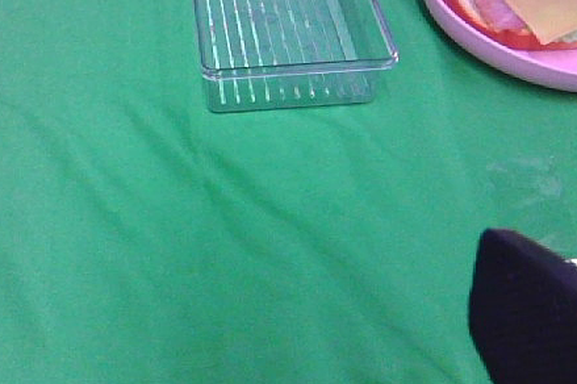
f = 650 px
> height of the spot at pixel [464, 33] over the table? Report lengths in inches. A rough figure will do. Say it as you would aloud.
one inch
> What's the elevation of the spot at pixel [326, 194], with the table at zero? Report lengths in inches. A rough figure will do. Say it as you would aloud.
zero inches
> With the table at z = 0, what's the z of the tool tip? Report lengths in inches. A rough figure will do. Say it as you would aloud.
ten inches
